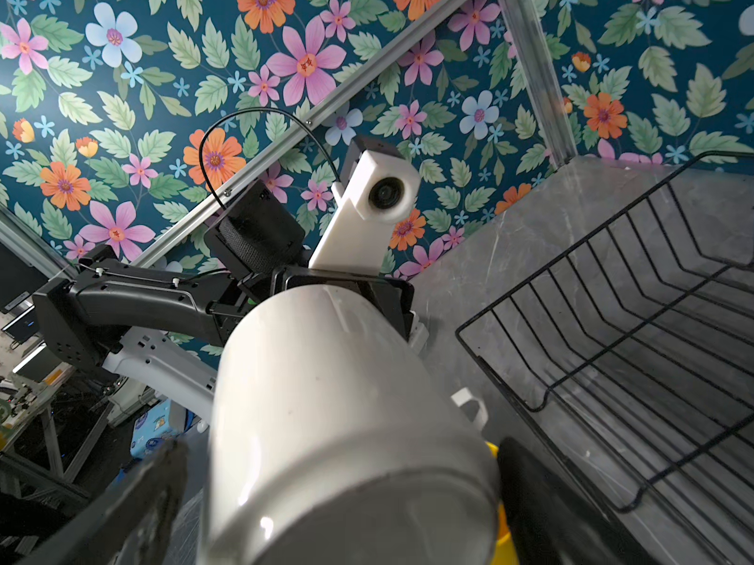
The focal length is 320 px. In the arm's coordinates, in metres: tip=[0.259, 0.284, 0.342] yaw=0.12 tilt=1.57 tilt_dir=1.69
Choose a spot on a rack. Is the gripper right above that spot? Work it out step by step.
Rack: at (622, 348)
Going straight down, the gripper lands at: (333, 453)
Error right in the image ~ 0.199 m
Error up in the image ~ 0.230 m
Image right, in the arm's axes = (cos(yaw), sin(yaw)) = (cos(0.12), sin(0.12)) = (0.993, 0.120)
Image up, in the arm's axes = (-sin(yaw), cos(yaw)) = (-0.120, 0.993)
Move = error right * image right + error up * image up = 0.199 * (0.993, 0.120) + 0.230 * (-0.120, 0.993) = (0.170, 0.252) m
Goal = tip + move = (0.259, 0.284) + (0.170, 0.252) = (0.429, 0.536) m
Length of the move = sqrt(0.170**2 + 0.252**2) = 0.304 m
Lined up (within 0.02 m)? 0.304 >= 0.02, so no
